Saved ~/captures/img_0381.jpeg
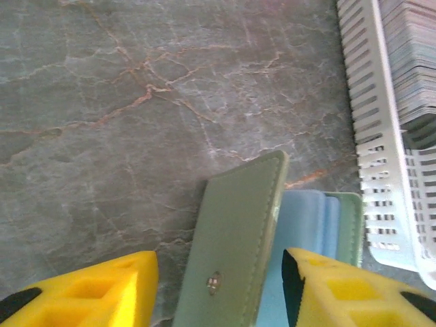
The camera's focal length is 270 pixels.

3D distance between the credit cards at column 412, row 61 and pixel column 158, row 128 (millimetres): 171
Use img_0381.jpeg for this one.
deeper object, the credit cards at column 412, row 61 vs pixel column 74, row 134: credit cards at column 412, row 61
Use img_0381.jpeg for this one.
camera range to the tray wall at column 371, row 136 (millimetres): 199
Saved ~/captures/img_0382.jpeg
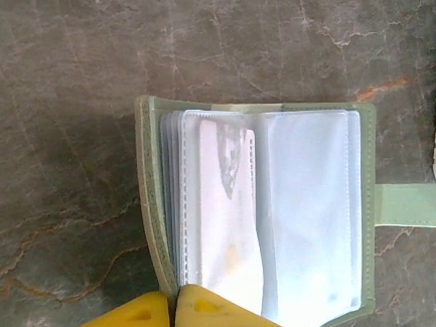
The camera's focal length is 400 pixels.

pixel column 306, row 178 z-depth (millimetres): 170
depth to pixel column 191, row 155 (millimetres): 112
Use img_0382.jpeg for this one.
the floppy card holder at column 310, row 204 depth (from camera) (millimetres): 172
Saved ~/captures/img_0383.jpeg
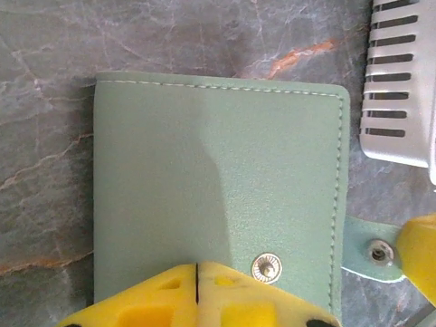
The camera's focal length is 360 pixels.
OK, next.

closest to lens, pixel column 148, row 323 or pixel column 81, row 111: pixel column 148, row 323
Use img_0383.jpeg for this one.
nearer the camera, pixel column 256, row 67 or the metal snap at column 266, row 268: metal snap at column 266, row 268
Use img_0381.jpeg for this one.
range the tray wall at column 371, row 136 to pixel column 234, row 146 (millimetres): 108
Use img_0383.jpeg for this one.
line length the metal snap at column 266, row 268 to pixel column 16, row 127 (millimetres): 75
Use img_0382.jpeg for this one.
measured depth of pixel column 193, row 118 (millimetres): 113
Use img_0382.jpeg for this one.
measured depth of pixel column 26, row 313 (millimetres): 110
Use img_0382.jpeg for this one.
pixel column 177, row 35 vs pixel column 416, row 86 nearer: pixel column 177, row 35
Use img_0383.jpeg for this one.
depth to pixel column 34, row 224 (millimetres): 92
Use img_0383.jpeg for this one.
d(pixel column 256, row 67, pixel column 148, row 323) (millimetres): 104
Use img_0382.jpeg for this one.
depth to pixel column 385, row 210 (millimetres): 198
